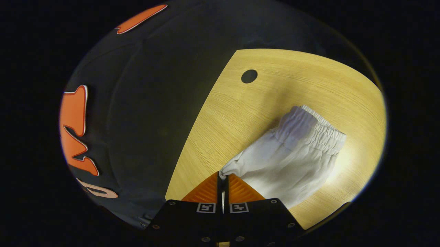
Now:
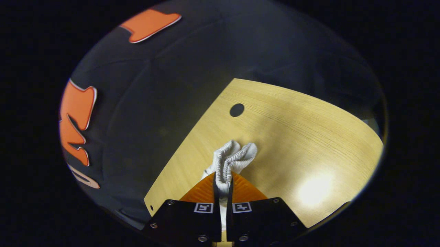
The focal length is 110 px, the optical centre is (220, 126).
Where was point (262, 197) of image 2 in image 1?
on the gripper
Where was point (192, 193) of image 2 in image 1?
on the gripper
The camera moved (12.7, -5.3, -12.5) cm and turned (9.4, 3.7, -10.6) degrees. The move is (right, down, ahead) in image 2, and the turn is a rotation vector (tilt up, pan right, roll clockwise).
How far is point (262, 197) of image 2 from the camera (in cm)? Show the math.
Match in image 1: it moves with the camera, so can't triangulate
Depth ≈ 7.3 cm
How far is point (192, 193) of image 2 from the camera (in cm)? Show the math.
Match in image 1: it moves with the camera, so can't triangulate
Depth ≈ 8.2 cm
